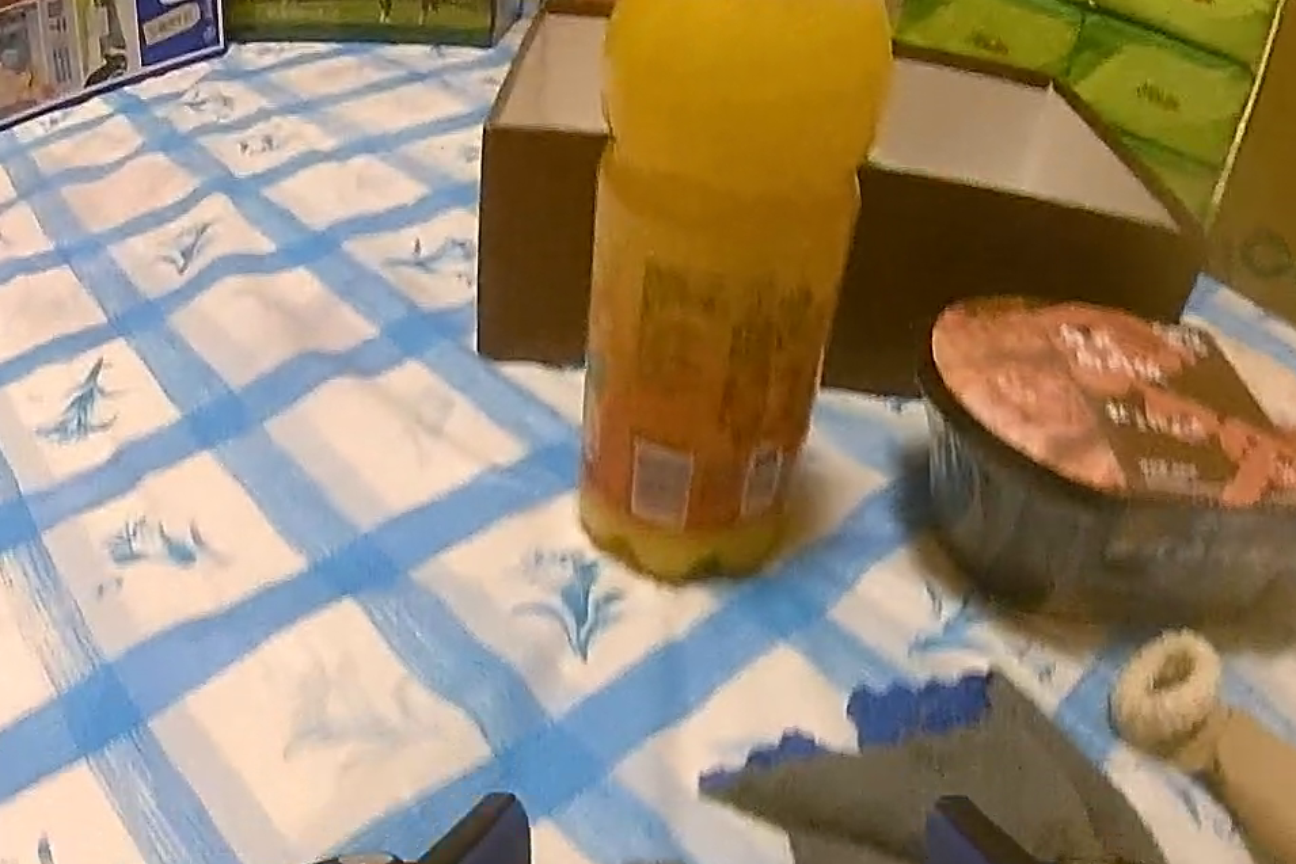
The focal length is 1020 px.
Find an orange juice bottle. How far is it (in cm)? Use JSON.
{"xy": [751, 30], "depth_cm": 25.1}
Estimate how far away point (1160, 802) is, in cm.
33.6
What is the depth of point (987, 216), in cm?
41.7
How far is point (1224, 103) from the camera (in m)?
0.607
